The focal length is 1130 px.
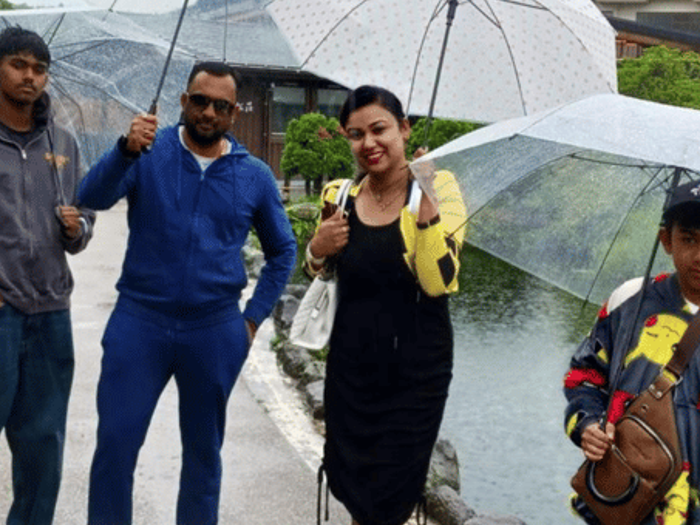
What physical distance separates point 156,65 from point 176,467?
2.16 m

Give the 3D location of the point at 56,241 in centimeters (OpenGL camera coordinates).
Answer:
(-104, 7, -402)

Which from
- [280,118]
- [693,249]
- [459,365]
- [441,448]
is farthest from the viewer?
[280,118]

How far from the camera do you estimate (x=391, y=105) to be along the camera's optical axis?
337 centimetres

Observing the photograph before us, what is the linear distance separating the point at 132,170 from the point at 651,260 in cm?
179

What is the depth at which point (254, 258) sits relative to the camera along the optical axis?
41.3 ft

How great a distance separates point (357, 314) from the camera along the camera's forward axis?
3.41 metres

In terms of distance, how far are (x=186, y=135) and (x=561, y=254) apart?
136cm

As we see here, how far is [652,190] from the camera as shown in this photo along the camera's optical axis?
11.0 feet

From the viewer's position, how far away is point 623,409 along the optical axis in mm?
2939

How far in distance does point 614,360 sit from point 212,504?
172cm

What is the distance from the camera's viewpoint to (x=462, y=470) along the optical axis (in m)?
6.51

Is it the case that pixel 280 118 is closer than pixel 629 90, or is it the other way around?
pixel 629 90

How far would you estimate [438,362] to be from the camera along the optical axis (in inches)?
133

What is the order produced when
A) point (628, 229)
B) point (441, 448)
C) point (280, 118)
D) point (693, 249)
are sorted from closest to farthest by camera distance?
point (693, 249) < point (628, 229) < point (441, 448) < point (280, 118)

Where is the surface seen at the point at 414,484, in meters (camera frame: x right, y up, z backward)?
(0.20, -0.67, -3.41)

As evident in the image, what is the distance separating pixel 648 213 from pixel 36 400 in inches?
88.1

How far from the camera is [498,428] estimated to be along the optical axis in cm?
737

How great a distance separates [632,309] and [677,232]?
0.24 meters

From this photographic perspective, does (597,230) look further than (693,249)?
Yes

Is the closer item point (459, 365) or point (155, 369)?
point (155, 369)

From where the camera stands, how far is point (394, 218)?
3.35 metres

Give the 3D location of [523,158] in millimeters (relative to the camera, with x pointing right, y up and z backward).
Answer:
(510, 307, -3333)
